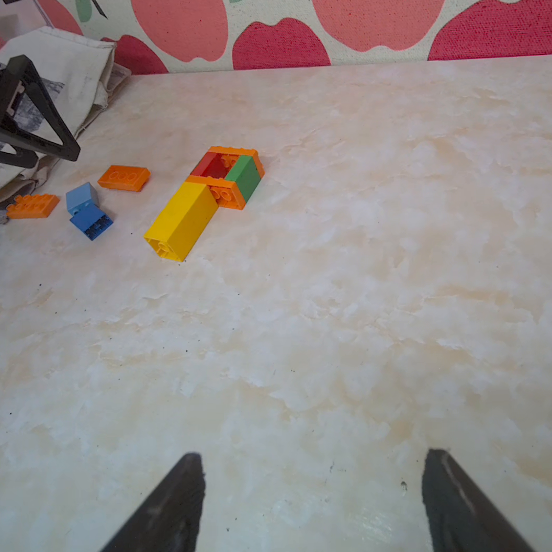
**Distance from the jaw tips to the taller yellow brick at (180,224) along the approach axis?
(a) 18.2 cm
(b) 27.8 cm**
b

**Horizontal alignment with the taller yellow brick at (180,224) requires moving which way, left or right?
(a) left
(b) right**
a

